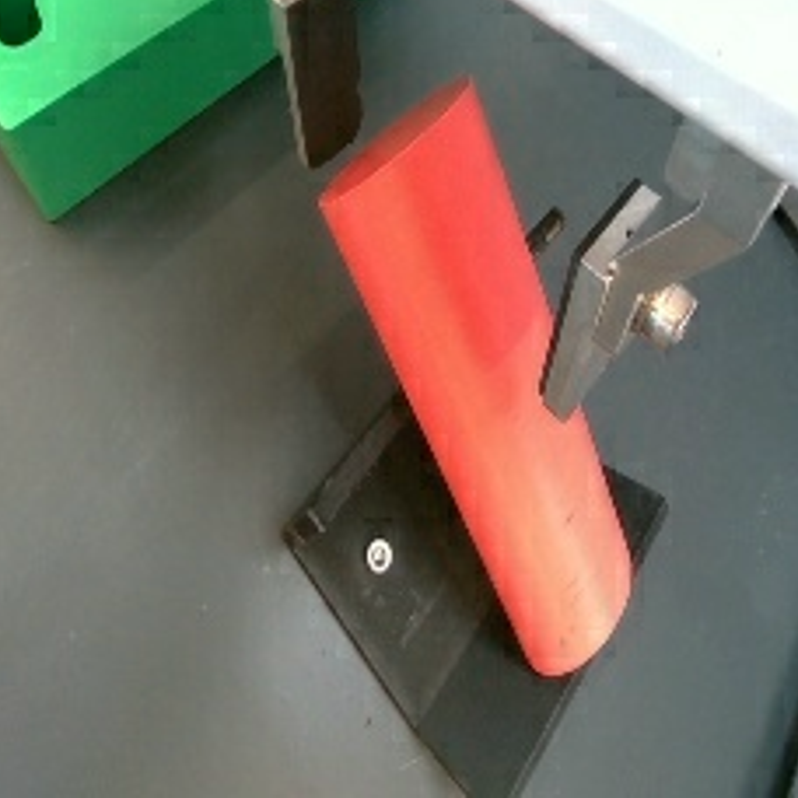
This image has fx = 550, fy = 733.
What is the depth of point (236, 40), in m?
0.23
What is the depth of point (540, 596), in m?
0.19
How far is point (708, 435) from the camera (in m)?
0.29
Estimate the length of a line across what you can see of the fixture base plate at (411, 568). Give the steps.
True size: about 11.0 cm
Edge pixels: (326, 482), (552, 722)
Apparent size = sqrt((552 - 326)^2 + (722 - 482)^2) = 330 px
